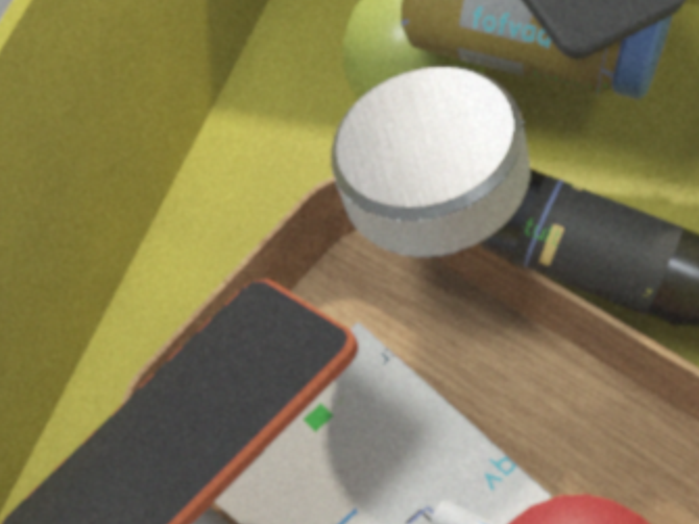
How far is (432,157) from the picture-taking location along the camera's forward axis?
527 millimetres

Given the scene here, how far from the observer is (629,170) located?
0.647 meters

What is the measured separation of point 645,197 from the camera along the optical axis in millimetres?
635

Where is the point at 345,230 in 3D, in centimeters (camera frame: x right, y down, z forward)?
(-0.2, -1.7, 66.3)

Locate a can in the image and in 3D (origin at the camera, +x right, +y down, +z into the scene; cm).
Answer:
[430, 161], at (3.5, -4.2, 52.6)

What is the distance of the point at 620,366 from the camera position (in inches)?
22.67

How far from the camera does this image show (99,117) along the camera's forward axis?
0.645m

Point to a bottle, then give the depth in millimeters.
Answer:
[639, 262], 539 millimeters

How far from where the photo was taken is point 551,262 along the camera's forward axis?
1.814 feet

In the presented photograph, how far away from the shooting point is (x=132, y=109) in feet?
2.201

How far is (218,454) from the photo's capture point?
46.8 centimetres
